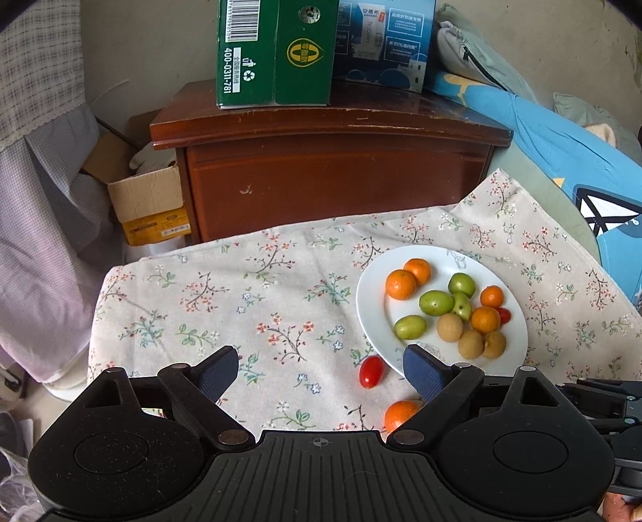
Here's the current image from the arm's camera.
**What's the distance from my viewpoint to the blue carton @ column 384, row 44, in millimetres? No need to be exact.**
421 mm

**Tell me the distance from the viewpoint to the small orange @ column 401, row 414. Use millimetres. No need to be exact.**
209 mm

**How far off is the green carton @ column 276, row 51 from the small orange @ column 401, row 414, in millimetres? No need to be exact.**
336 mm

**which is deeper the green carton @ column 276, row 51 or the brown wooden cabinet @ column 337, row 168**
the brown wooden cabinet

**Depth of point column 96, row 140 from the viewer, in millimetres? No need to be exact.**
386 mm

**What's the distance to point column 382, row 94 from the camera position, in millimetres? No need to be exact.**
390 mm

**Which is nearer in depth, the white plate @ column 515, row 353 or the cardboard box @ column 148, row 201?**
the white plate

